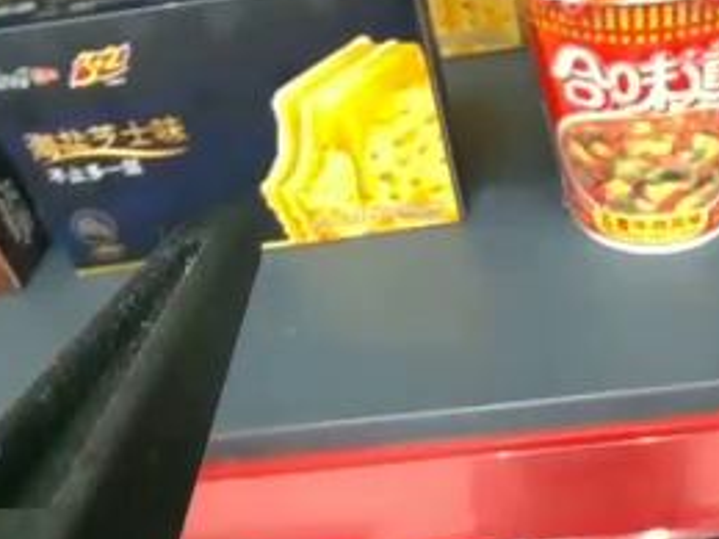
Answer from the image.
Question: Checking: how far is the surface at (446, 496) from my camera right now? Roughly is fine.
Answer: Estimated at 11 in.

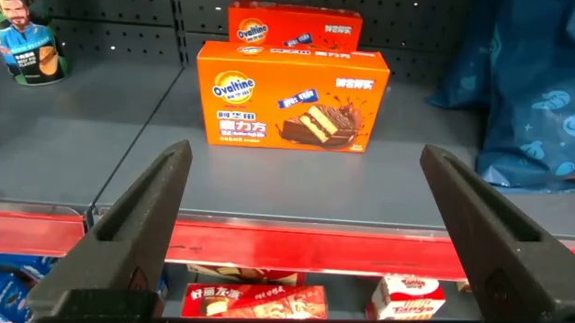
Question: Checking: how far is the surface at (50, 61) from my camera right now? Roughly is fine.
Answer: Estimated at 15 in.

